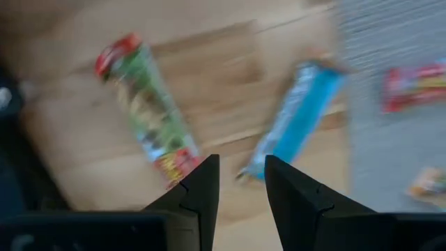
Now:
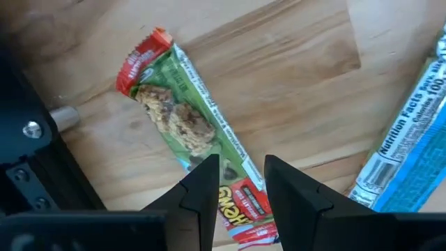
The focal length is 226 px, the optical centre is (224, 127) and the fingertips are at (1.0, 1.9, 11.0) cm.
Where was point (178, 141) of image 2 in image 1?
[138, 117]
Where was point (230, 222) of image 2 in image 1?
[170, 181]
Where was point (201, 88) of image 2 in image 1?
[159, 80]
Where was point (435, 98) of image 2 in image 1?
[300, 102]
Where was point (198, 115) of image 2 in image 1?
[157, 99]
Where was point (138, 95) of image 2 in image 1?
[109, 79]
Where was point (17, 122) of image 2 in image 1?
out of view
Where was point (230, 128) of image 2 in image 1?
[177, 111]
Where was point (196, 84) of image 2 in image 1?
[156, 77]
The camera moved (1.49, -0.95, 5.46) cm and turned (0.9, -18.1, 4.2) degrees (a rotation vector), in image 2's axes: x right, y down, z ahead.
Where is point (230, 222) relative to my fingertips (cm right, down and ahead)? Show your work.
Same point in image 1: (170, 181)
Lens distortion: small
Corrected for the turn = (170, 181) rotated by (-0.9, 18.1, -4.2) degrees = (246, 185)
Shift in y = 185 - 222 = -37 px
Pixels from centre = 185 - 127 = 58 px
Depth = (focal length · move down - pixels from centre · move ahead) / shift = (226 · (-0.95) - 58 · 5.46) / (-37) = (-214.7 - 316.68) / (-37) = -531.38 / (-37) = 14.4 cm
Right of the camera = (x - centre x) · depth / focal length = (230 - 224) · 14.4 / 226 = 0.4 cm
Down from the camera = (y - centre y) · depth / focal length = (222 - 127) · 14.4 / 226 = 6.1 cm
From the fingertips = (right, down, depth) - fingertips = (0.4, 6.1, 14.4) - (1.0, 1.9, 11.0) = (-0.6, 4.2, 3.4) cm
Between the fingers? no
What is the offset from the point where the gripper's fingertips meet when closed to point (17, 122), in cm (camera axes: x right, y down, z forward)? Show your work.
Same point in image 1: out of view, so can't triangulate
Estimated depth ≈ 12.6 cm
Right of the camera ≈ -11.7 cm
Down from the camera ≈ -0.3 cm
From the fingertips = (right, down, depth) - fingertips = (-11.7, -0.3, 12.6) - (1.0, 1.9, 11.0) = (-12.7, -2.2, 1.6) cm
Between the fingers? no
